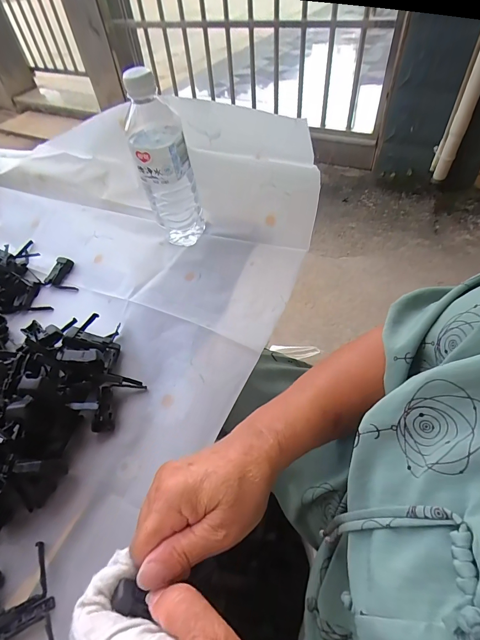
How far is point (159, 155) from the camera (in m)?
0.407
